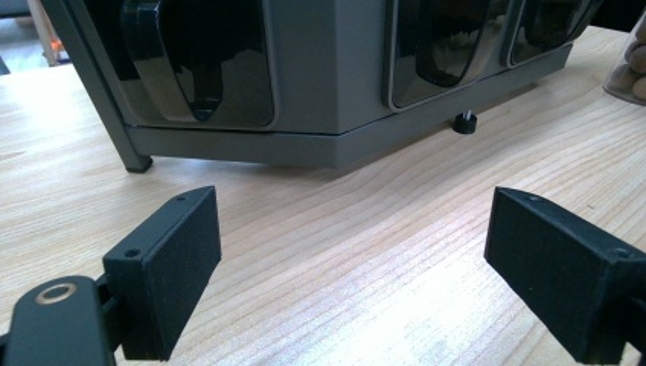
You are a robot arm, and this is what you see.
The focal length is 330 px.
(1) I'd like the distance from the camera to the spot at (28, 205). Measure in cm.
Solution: 20.1
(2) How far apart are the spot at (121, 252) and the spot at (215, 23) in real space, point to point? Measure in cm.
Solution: 12.4
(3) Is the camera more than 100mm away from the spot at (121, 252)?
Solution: No.
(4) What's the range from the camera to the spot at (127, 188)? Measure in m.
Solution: 0.213
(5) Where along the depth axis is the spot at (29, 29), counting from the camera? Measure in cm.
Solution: 249.6
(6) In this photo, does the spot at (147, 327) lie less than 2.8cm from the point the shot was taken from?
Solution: No.
